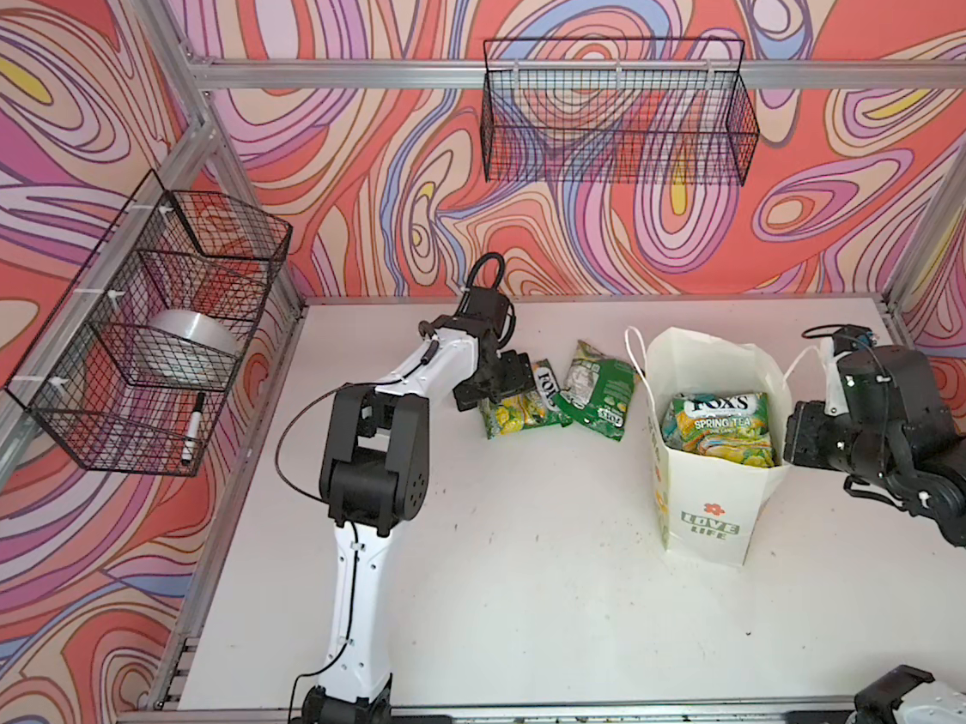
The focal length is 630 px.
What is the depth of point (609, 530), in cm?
93.1
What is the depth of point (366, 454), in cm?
62.2
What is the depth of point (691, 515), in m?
0.805
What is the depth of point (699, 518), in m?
0.805
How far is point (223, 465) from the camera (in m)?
1.025
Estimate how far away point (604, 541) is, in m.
0.918
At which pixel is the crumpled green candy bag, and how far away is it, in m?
(598, 394), 1.045 m
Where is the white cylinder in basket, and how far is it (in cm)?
(180, 336), 69.9 cm
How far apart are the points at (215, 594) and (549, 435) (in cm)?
52.6
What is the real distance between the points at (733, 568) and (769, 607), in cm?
6.8
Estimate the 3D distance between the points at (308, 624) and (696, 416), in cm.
50.3
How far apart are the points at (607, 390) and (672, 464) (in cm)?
32.2
